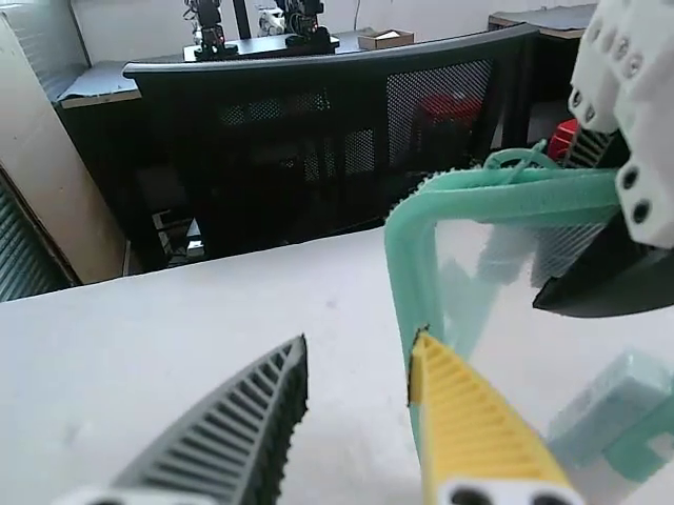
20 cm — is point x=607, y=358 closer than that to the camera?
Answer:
no
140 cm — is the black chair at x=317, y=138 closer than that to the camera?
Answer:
yes
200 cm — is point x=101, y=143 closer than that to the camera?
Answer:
yes
